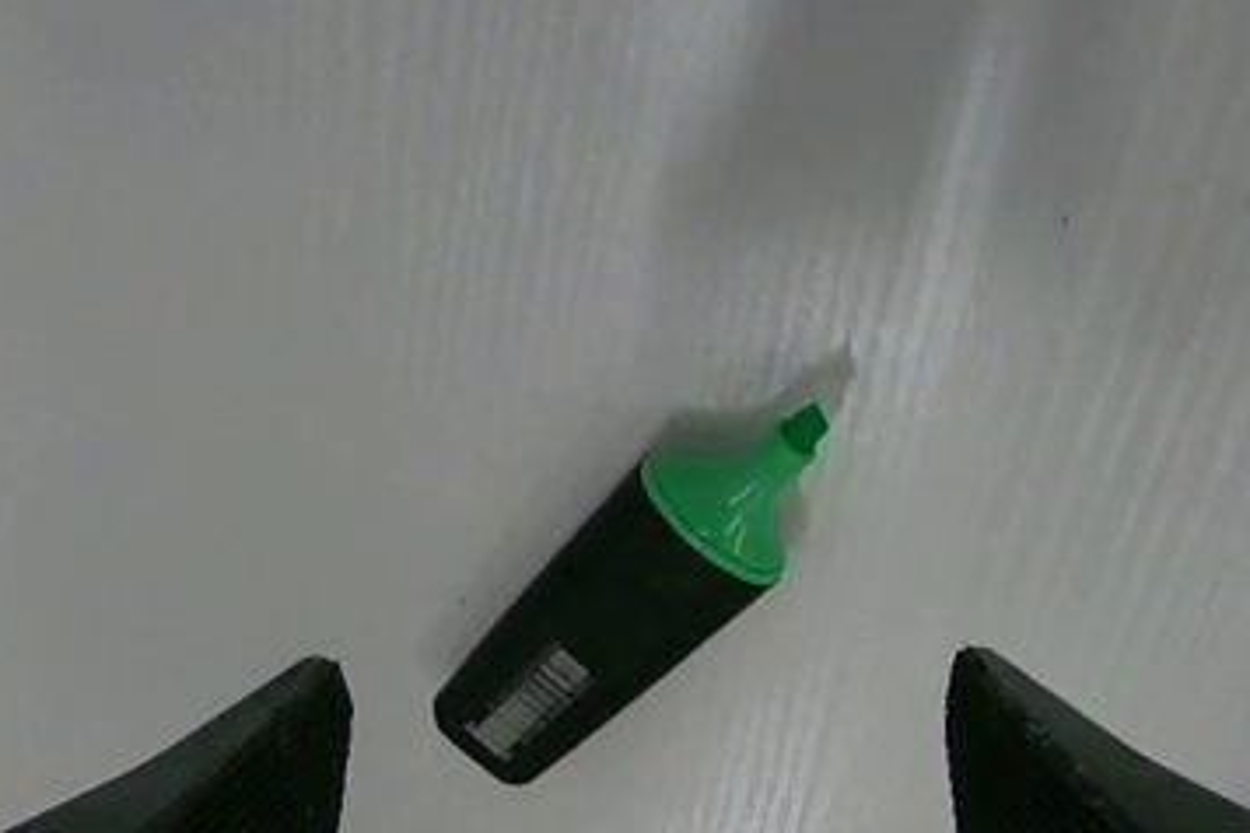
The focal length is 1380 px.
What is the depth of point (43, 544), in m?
0.275
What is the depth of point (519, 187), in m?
0.199
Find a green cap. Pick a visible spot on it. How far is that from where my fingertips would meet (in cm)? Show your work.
Where the fingertips would meet: at (638, 674), depth: about 14.9 cm
Green cap: at (716, 498), depth: about 20.0 cm
Forward = object depth - fingertip depth = 20.0 - 14.9 = 5.1 cm
Right of the fingertips: about 1.1 cm
Down from the fingertips: about -1.9 cm
Straight-line distance = sqrt(forward^2 + right^2 + down^2) = sqrt(5.1^2 + 1.1^2 + (-1.9)^2) = 5.6 cm
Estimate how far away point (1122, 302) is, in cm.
17.8
